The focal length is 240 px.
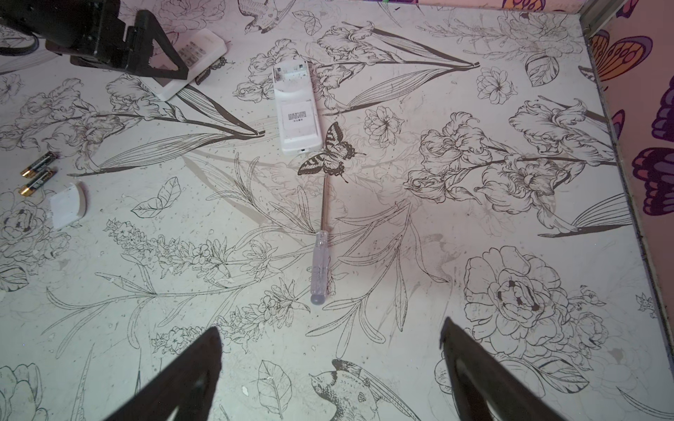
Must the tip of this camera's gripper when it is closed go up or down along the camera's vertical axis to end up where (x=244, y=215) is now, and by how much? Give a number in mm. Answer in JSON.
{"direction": "up", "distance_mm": 39}

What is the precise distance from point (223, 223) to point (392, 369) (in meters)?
0.242

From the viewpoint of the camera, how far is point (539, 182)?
0.966 ft

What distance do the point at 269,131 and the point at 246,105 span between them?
5.8cm

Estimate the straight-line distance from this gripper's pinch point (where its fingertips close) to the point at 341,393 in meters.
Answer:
0.184

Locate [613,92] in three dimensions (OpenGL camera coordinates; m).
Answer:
(0.446, 0.167, -0.375)

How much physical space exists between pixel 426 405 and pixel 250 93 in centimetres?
42.1

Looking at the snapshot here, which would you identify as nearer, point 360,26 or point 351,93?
point 351,93

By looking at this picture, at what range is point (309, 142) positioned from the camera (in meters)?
0.309

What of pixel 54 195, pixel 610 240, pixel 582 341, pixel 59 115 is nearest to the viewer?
pixel 582 341

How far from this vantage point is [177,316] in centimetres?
26.1

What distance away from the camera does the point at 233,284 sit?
0.269 m

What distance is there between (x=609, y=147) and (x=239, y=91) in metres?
0.510

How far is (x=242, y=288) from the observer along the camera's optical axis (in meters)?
0.268

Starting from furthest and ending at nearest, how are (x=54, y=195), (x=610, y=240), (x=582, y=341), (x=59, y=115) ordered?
(x=59, y=115) → (x=54, y=195) → (x=610, y=240) → (x=582, y=341)

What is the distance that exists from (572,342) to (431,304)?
139 millimetres

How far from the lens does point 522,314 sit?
248mm

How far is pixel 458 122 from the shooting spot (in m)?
0.328

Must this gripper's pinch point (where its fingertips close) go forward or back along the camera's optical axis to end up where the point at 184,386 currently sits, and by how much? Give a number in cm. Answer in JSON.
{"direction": "back", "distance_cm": 2.2}

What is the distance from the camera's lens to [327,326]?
0.252m

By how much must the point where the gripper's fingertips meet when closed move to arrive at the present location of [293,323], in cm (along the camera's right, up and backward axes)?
(-3.9, -6.9, -16.0)

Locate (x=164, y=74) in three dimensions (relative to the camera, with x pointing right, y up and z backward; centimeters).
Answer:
(-20.9, 15.3, -29.7)

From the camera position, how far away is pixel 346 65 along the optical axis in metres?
0.370

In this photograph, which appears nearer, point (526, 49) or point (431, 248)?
point (431, 248)

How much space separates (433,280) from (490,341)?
0.074 meters

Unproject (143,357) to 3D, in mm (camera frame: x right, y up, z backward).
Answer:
(-197, -150, -249)

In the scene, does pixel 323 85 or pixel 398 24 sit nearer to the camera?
pixel 323 85
